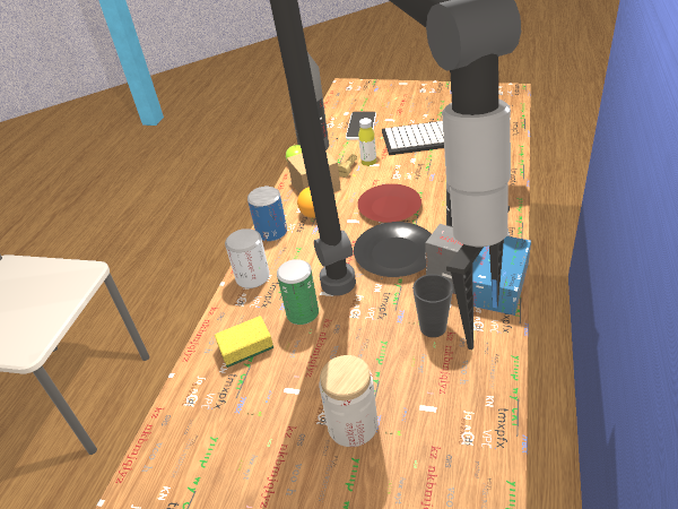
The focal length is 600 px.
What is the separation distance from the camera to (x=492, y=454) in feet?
3.14

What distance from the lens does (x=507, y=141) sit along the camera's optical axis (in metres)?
0.55

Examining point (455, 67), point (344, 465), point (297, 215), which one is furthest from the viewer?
point (297, 215)

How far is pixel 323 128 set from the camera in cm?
165.5

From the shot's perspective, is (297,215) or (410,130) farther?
(410,130)

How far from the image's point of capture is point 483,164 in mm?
550

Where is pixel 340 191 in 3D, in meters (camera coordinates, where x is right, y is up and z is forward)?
(0.005, 0.161, 1.541)

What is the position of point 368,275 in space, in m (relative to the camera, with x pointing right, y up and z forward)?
(0.065, -0.044, 1.297)

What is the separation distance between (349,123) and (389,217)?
470 millimetres

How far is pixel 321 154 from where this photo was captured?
1087 millimetres

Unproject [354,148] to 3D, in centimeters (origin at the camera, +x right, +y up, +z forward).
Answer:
(4.4, 29.8, 169.1)

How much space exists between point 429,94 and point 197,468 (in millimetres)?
1336

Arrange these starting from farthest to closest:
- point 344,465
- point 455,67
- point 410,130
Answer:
point 410,130
point 344,465
point 455,67

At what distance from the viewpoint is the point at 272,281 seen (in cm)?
131.7

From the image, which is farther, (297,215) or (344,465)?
(297,215)

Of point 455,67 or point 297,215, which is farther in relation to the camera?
point 297,215

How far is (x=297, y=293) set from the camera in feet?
3.77

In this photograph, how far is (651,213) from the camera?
1158mm

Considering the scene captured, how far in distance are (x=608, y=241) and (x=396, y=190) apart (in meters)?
0.60

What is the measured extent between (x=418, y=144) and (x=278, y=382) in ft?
2.70

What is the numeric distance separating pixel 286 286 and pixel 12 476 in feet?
4.64

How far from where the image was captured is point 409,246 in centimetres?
134.9

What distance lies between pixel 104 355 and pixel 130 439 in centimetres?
41.6
